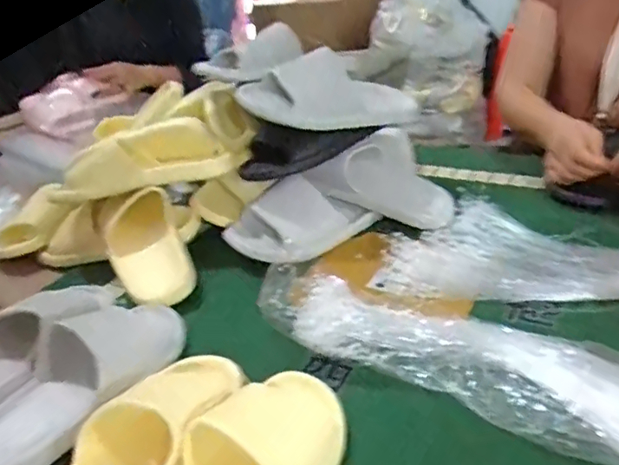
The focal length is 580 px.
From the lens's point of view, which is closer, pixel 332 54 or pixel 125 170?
pixel 332 54

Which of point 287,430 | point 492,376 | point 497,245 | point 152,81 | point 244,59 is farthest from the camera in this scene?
point 152,81

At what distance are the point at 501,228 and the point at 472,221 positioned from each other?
40 mm

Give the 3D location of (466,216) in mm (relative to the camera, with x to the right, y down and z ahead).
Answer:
(222, -23, 811)

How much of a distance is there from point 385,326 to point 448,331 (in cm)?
6.4

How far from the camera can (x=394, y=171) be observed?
0.90 m

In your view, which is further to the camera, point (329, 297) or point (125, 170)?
point (125, 170)

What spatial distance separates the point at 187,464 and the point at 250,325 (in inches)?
11.11

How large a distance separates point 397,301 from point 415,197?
0.29 meters

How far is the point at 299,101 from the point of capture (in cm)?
77.4

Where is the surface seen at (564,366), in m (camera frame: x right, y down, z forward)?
(0.229, 0.120, 0.515)

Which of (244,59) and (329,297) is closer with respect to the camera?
(329,297)

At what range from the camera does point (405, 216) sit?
86.1 centimetres

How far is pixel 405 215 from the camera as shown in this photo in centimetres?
86.1

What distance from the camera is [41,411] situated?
0.54 meters

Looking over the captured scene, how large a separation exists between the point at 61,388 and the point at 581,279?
581mm

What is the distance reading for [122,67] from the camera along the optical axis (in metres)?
1.48

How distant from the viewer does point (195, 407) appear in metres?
0.49

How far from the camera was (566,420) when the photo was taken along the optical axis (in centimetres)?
47.8

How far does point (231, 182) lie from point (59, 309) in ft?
1.02

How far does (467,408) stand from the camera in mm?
529

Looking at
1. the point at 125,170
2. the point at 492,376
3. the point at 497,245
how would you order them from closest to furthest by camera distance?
the point at 492,376
the point at 497,245
the point at 125,170

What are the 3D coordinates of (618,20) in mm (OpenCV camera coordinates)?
(516, -354, 961)
